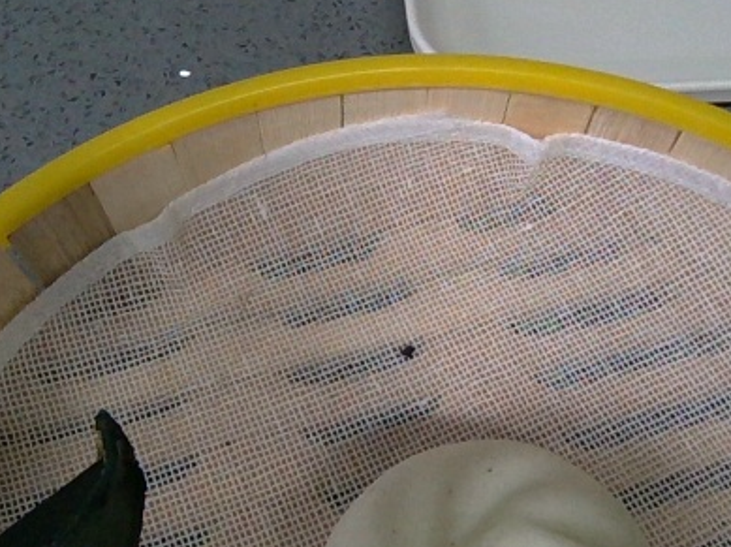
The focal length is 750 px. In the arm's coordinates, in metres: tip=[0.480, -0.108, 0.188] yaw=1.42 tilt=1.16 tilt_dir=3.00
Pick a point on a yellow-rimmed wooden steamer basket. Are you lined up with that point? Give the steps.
Yellow-rimmed wooden steamer basket: pixel (314, 275)
Spot straight below the gripper: (449, 491)
Gap right in the picture ≈ -0.025 m
Gap up in the picture ≈ 0.057 m
Picture right, in the arm's axes = (cos(yaw), sin(yaw)) = (cos(1.42), sin(1.42)) = (0.150, 0.989)
Picture up, in the arm's axes = (-sin(yaw), cos(yaw)) = (-0.989, 0.150)
Move = gap right * picture right + gap up * picture up = -0.025 * (0.150, 0.989) + 0.057 * (-0.989, 0.150) = (-0.060, -0.016) m
Goal = tip + move = (0.480, -0.108) + (-0.060, -0.016) = (0.420, -0.124) m
Distance to move = sqrt((-0.060)^2 + (-0.016)^2) = 0.062 m
Lined up (within 0.02 m)? 0.062 >= 0.02, so no
